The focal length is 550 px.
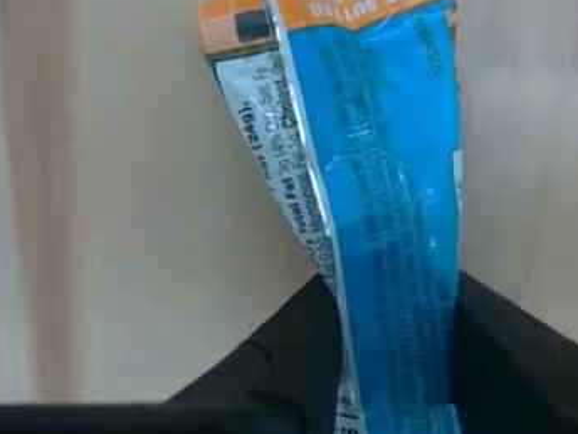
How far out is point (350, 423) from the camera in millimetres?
89

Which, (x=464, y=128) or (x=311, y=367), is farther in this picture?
(x=464, y=128)

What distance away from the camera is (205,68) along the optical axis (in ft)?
0.324

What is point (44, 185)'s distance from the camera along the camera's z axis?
0.107 metres

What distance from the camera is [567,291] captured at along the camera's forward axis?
106 mm

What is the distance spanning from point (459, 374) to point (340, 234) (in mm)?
30

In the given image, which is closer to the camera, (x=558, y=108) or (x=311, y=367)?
(x=311, y=367)

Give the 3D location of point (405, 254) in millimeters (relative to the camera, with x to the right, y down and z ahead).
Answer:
(18, 6, 83)

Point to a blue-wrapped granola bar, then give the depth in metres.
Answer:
[375,212], 0.082 metres

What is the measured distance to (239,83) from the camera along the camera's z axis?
8.4 centimetres

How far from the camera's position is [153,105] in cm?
10.1

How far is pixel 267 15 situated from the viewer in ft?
0.268

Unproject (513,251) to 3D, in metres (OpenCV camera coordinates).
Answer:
(0.044, 0.007, 0.105)

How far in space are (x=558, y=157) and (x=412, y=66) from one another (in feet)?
0.126

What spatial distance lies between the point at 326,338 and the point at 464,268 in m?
0.041

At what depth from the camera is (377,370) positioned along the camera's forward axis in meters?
0.086

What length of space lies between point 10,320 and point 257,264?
0.169 feet

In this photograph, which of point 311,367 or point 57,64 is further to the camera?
point 57,64
